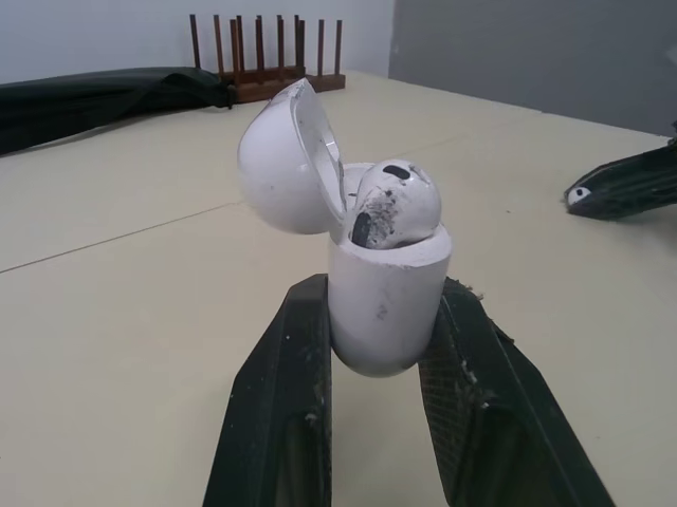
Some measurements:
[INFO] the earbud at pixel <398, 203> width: 0.6 inches.
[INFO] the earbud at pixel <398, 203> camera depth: 2.6 inches.
